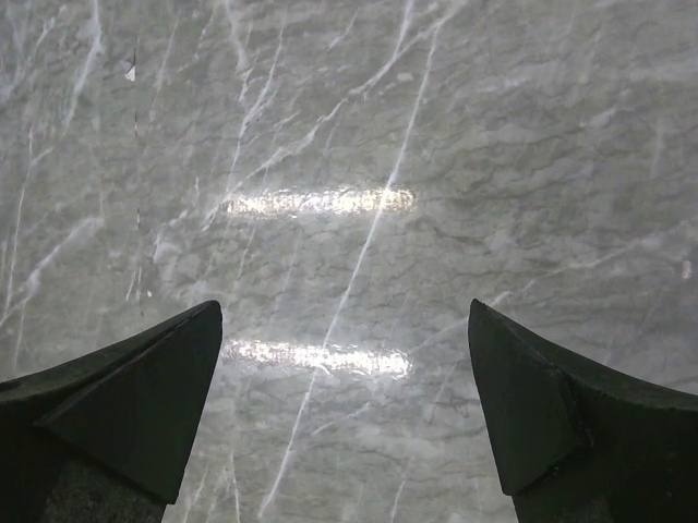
Where along the depth axis is point (233, 289), counting from the camera (cm)?
28.7
Which sits in front relative to the camera, point (4, 216) or point (509, 226)?
point (509, 226)
Give an estimate of the distance between point (34, 341) and point (586, 117). Give it in cm.
43.2
